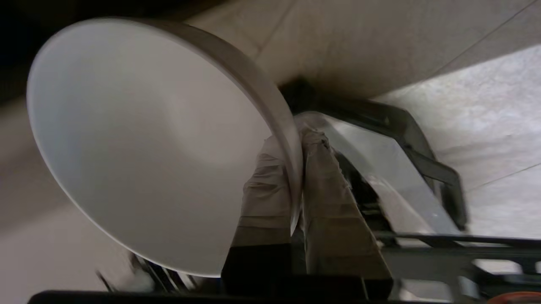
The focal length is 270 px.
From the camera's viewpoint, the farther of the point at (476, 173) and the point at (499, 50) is the point at (476, 173).
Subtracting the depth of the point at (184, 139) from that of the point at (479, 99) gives four hundred thirty-six millimetres.
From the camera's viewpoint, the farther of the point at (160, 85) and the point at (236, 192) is the point at (236, 192).
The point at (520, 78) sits five hundred thirty-four millimetres from the camera.
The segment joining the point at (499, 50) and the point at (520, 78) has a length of seventy-seven millimetres.
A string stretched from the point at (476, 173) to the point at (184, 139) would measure seven hundred ninety-seven millimetres.
